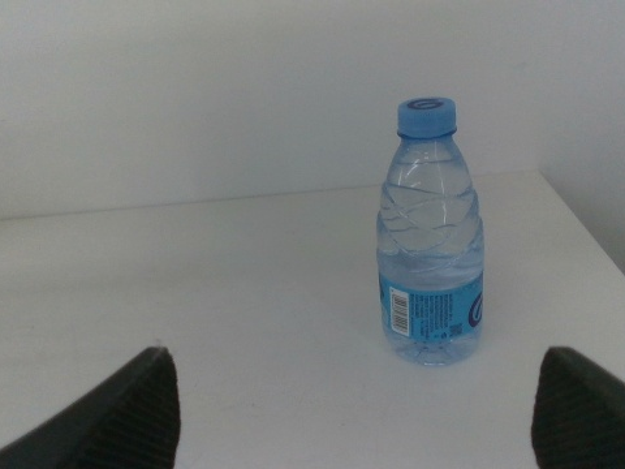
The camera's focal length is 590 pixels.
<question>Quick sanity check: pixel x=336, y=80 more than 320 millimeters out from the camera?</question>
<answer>Yes.</answer>
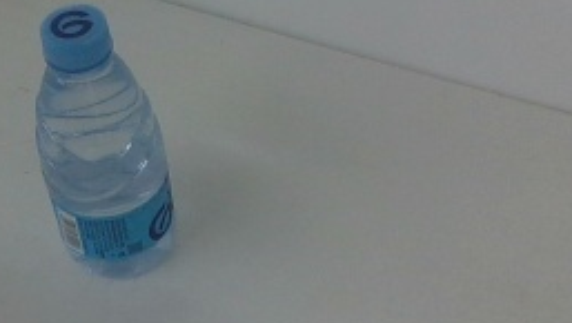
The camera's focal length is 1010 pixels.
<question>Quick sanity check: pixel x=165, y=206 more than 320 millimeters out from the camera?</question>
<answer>Yes.</answer>
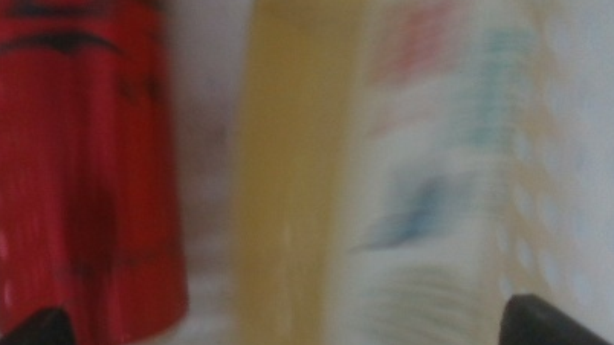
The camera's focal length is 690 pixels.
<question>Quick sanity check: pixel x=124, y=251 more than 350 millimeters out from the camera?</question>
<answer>No.</answer>
